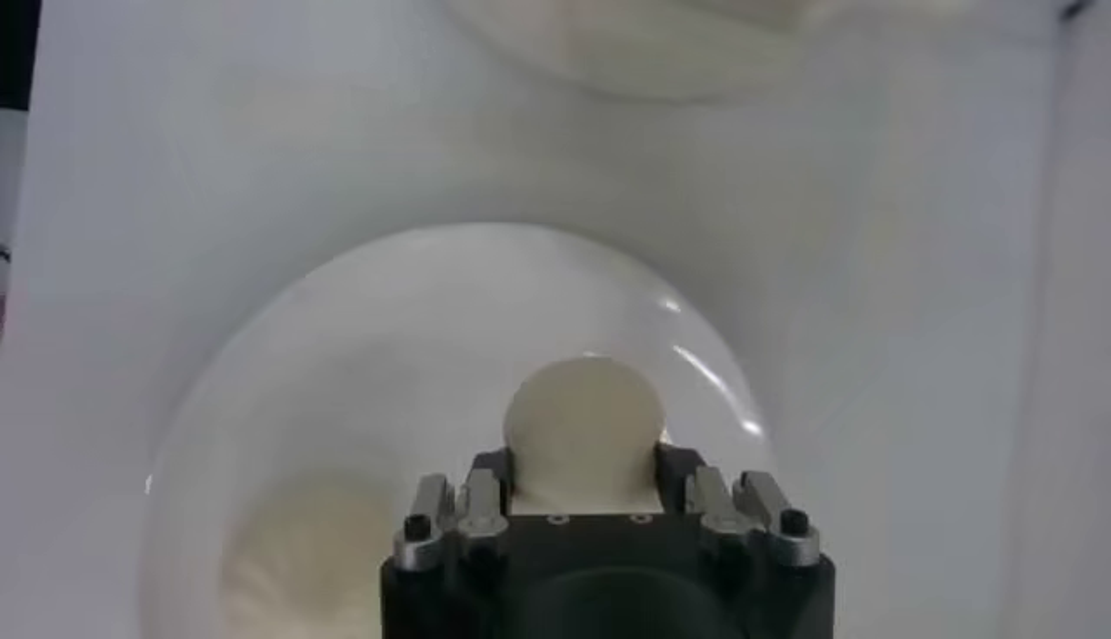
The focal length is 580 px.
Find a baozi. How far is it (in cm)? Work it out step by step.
Location: (585, 426)
Opposite edges: (504, 434), (663, 434)
Size in pixels = 663 - 504 = 159 px
Physical size ≈ 6.3 cm
Depth = focal length × physical size / size in pixels = 580 × 6.3 / 159 = 23.0 cm
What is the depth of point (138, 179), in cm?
26.5
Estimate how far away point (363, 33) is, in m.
0.29
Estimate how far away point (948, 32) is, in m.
0.38
